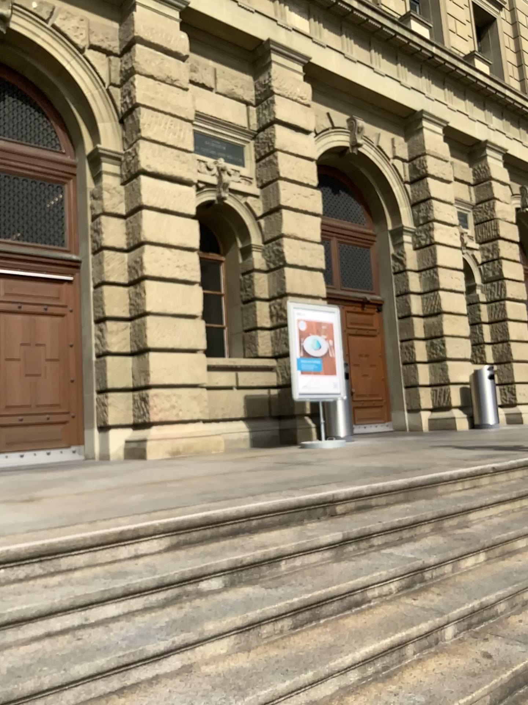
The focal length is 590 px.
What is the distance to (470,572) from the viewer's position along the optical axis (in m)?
3.03

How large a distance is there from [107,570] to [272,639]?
0.72m

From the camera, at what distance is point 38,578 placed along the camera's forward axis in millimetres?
2311

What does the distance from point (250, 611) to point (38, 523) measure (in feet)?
3.46

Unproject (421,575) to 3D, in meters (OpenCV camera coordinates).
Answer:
(0.78, 1.14, 2.94)

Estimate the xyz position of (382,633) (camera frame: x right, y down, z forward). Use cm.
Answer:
(47, 114, 235)

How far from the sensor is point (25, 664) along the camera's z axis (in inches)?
74.7

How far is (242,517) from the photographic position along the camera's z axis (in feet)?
10.3

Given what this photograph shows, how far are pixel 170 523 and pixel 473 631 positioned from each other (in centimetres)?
144

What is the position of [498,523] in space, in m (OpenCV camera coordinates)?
(1.46, 1.10, 3.67)

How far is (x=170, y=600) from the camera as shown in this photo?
7.73 ft

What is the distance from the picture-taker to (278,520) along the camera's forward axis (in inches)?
127

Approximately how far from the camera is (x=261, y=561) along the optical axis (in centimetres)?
280

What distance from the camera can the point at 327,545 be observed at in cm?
309

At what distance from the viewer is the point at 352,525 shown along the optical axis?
10.8 feet
